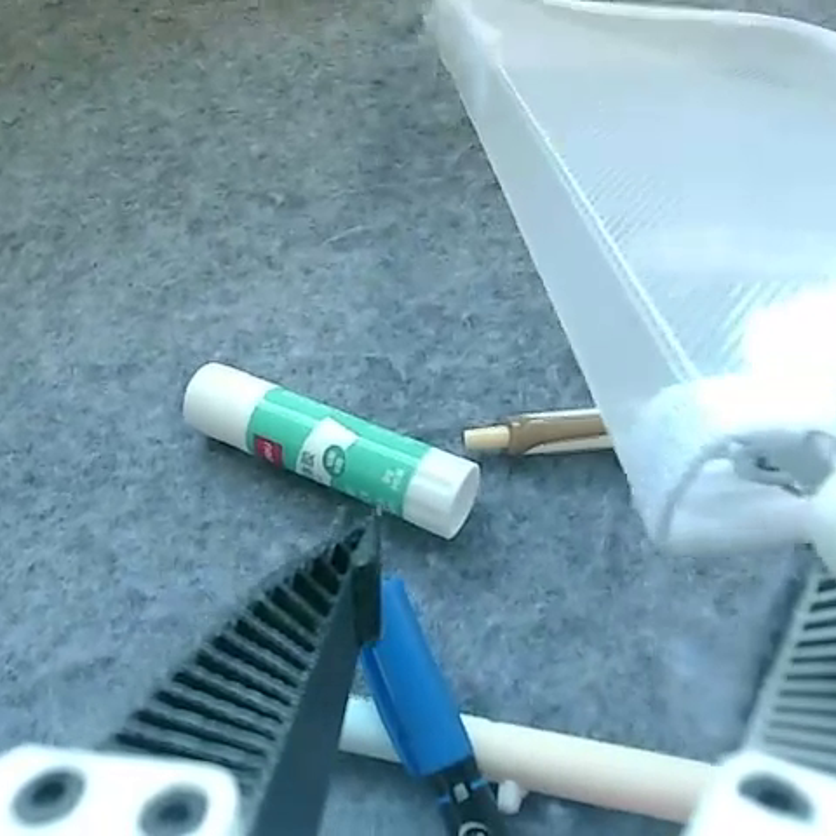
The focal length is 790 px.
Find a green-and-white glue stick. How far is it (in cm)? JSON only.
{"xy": [356, 457], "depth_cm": 19.9}
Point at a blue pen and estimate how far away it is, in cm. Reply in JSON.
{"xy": [413, 701], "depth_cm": 16.2}
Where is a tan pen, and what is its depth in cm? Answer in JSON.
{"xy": [568, 431], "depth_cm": 20.5}
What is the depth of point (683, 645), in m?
0.181
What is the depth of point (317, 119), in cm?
29.5
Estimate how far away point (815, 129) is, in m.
0.260
